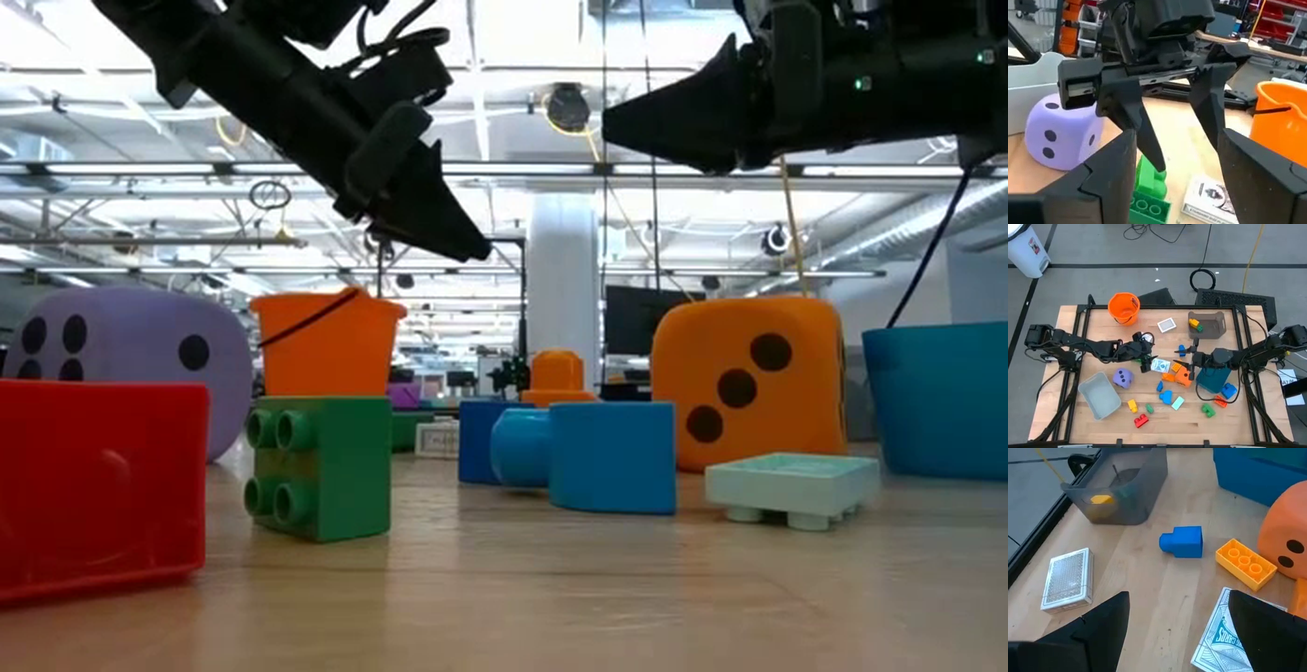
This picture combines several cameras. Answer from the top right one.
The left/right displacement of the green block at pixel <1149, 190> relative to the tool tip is 0.5 in left.
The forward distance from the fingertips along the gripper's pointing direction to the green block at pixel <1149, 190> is 6.4 in.
